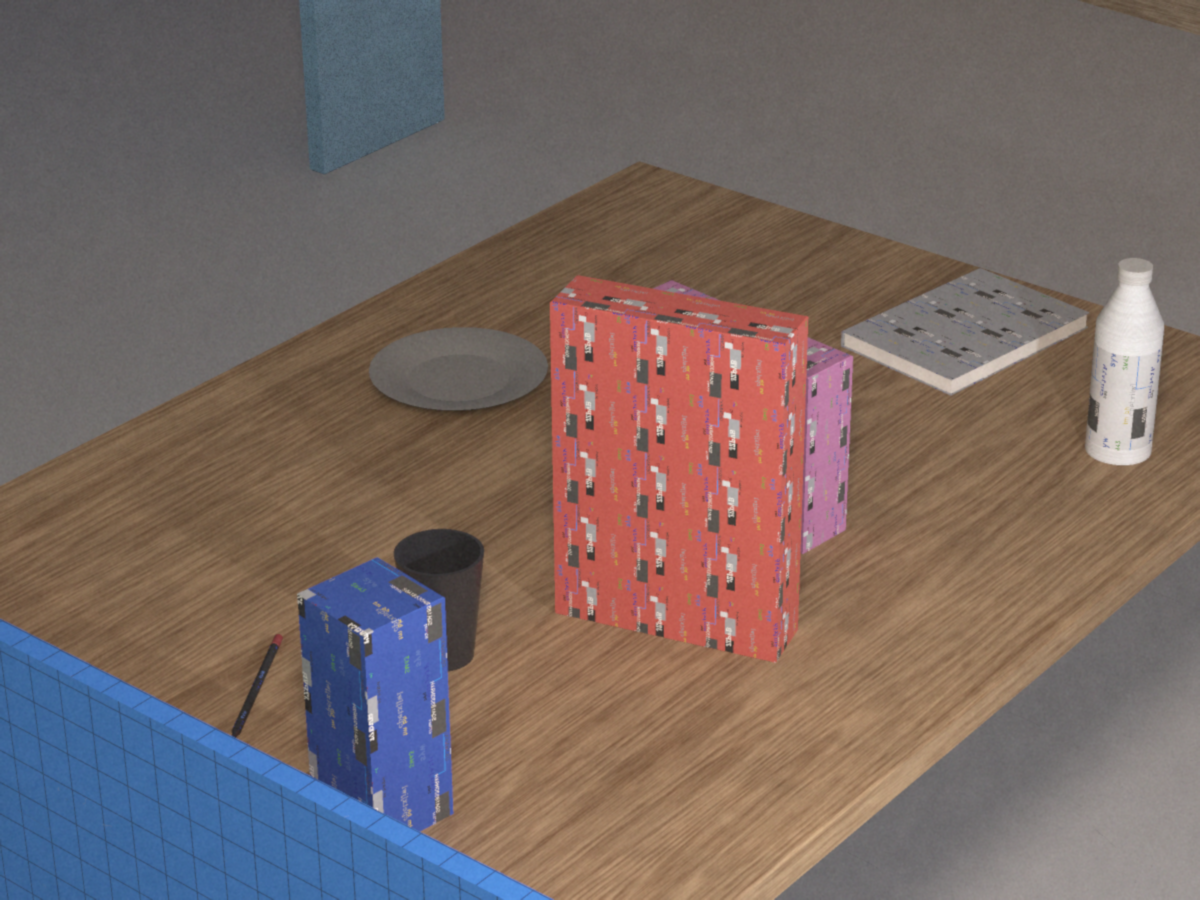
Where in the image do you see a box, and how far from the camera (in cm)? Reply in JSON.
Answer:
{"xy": [378, 691], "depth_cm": 196.3}

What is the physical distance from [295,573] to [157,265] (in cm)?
220.5

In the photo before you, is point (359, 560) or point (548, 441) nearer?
point (359, 560)

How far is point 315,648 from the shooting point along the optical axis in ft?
6.52

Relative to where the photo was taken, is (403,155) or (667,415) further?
(403,155)

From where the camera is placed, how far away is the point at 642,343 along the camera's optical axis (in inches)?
84.70

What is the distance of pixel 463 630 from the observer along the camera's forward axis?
2.22 meters

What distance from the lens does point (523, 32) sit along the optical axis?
5.39 metres

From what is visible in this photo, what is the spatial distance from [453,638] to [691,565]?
19.8 cm

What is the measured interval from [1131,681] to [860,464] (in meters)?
1.03

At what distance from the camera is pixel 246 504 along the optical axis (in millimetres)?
2468

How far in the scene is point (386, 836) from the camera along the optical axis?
1877 millimetres

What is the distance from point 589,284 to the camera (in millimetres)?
2194

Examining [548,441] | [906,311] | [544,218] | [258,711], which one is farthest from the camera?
[544,218]

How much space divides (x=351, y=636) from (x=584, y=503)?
35.0 centimetres

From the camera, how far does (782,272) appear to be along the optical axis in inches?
113.11

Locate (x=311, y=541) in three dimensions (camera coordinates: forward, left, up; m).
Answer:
(2.412, 0.249, -0.079)

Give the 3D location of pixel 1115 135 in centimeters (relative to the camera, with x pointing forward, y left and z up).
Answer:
(492.5, -91.0, 55.5)
